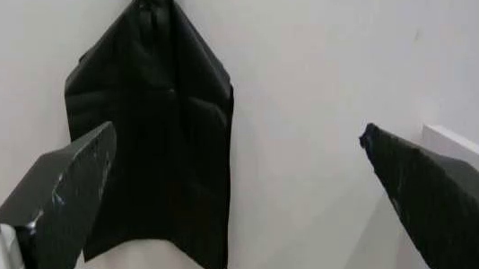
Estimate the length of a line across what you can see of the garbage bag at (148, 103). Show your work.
Actual size ~ 27.3 cm
Edges: (65, 101), (233, 107)
Apparent size = sqrt((233 - 65)**2 + (107 - 101)**2) = 168 px
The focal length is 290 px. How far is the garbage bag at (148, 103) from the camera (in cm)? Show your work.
Depth = focal length * actual size / apparent size = 290 * 27.3 / 168 = 47.1 cm
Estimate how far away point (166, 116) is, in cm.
52.7
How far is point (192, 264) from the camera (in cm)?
61.3
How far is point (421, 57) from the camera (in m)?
0.509
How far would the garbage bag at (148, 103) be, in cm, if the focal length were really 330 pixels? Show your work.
Depth = focal length * actual size / apparent size = 330 * 27.3 / 168 = 53.6 cm
